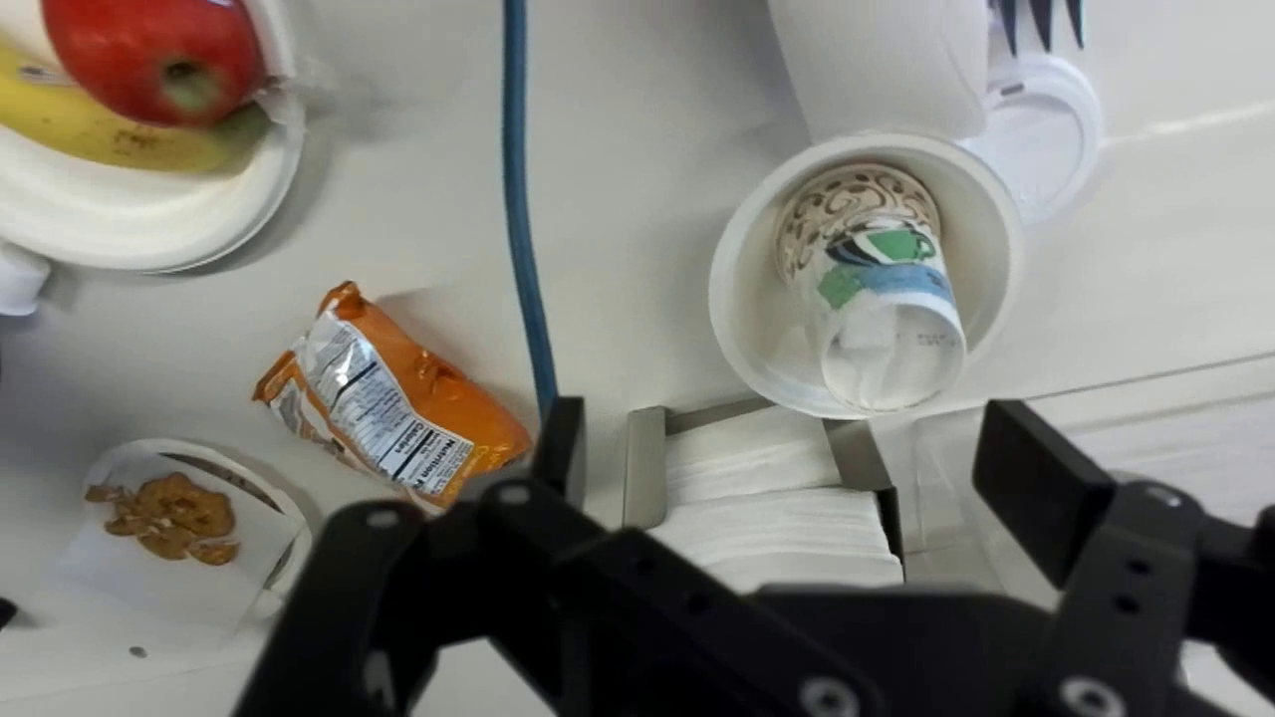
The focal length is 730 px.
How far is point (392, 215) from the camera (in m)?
0.407
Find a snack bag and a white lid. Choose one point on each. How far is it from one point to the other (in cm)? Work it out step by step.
Snack bag: at (361, 391), depth ≈ 39.0 cm
White lid: at (24, 267), depth ≈ 40.6 cm
Gap in the image plane ≈ 20.4 cm
Depth gap = 40.6 - 39.0 = 1.6 cm
Straight-line distance = √(gap in the image plane² + depth gap²) = √(20.4² + 1.6²) = 20.5 cm
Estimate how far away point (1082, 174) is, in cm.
37.1
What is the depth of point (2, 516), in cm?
52.1
